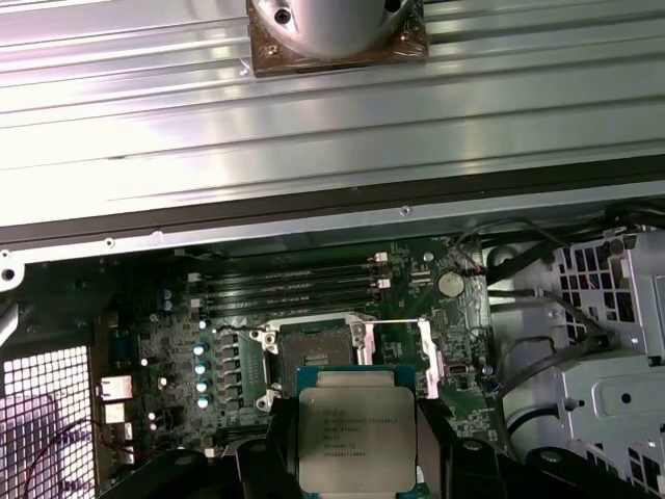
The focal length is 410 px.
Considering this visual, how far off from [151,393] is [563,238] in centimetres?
35.1

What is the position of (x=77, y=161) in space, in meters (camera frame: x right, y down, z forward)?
(-0.232, -0.085, 0.371)

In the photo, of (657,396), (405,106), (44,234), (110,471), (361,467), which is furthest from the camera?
(405,106)

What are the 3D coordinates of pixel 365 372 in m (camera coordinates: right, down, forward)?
(0.012, 0.044, 0.154)

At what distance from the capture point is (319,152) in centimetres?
36.8

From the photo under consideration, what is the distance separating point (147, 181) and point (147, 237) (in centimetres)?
20.5

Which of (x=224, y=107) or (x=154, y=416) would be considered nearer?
(x=154, y=416)

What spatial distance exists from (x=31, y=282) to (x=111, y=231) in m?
0.06

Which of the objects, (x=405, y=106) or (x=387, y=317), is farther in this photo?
(x=405, y=106)

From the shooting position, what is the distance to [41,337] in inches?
9.71

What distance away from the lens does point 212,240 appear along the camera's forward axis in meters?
0.19

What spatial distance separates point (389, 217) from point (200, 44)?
0.987 feet

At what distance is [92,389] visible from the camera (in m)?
0.30

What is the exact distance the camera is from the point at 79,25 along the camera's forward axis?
381 millimetres

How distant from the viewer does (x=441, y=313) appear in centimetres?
33.1

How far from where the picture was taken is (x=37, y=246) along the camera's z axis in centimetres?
19.0

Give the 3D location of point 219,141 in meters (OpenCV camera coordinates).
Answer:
(-0.101, -0.102, 0.369)

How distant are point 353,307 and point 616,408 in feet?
0.60

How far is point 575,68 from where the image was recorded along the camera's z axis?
367 millimetres

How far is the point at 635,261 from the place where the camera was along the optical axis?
0.829 feet

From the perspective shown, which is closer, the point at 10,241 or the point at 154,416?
the point at 10,241

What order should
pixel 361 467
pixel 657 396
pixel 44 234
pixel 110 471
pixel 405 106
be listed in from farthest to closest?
pixel 405 106, pixel 110 471, pixel 657 396, pixel 44 234, pixel 361 467

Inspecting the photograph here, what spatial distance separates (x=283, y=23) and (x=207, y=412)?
1.073 ft
